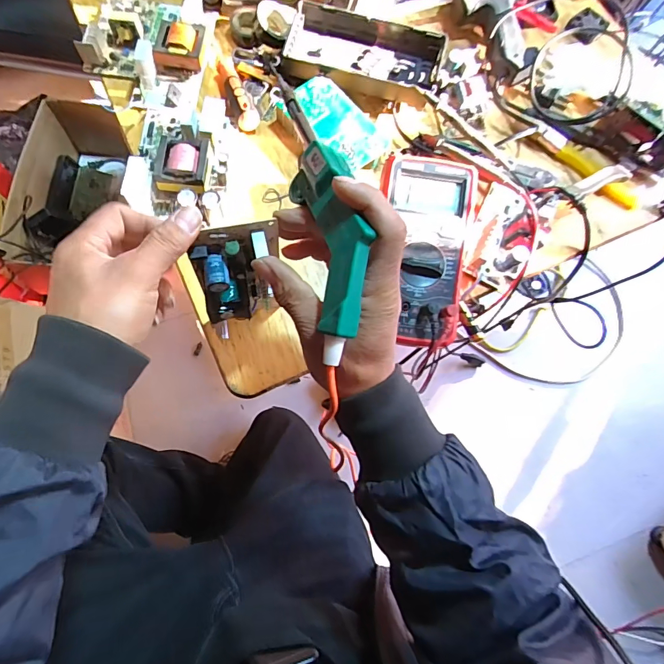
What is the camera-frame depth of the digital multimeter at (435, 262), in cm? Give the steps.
Edges: (433, 158), (407, 346)
Real span across the line of sight ≈ 18.2 cm
Span in the image = √((433 - 407)² + (346 - 158)²) = 190 px
Focal length ≈ 410 px
Distance = focal length × real span / span in the image = 410 × 18.2 / 190 = 39.3 cm
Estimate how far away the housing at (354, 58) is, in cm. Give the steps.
Edges: (288, 36), (438, 74)
Real span across the line of sight ≈ 18.5 cm
Span in the image = √((438 - 288)² + (74 - 36)²) = 155 px
Distance = focal length × real span / span in the image = 410 × 18.5 / 155 = 48.9 cm
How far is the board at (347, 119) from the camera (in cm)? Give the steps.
Edges: (299, 85), (376, 160)
Real span across the line of sight ≈ 12.2 cm
Span in the image = √((376 - 299)² + (160 - 85)²) = 107 px
Distance = focal length × real span / span in the image = 410 × 12.2 / 107 = 46.7 cm
